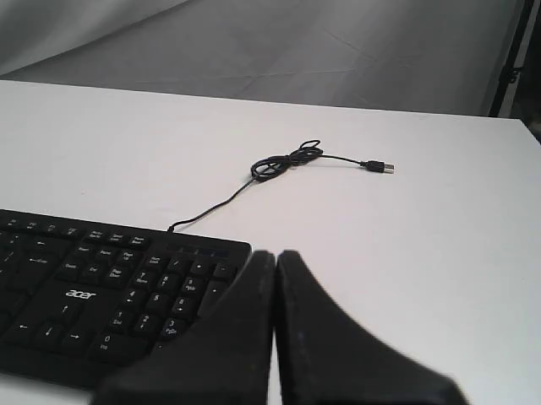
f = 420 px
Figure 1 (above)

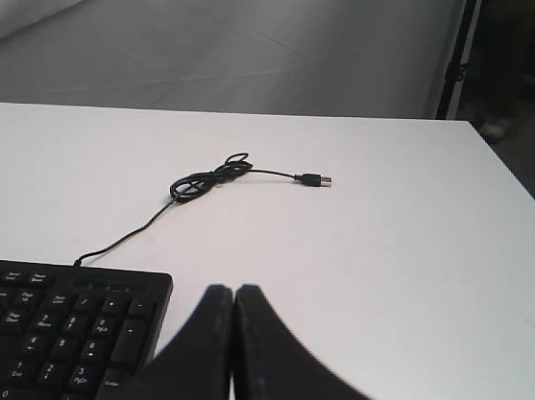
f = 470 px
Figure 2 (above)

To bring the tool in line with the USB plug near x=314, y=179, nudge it right.
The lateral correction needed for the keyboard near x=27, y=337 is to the left.
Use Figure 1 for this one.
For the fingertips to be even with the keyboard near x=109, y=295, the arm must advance 16.0 centimetres.
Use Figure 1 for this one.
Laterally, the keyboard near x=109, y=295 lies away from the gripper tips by 11.7 centimetres to the left.
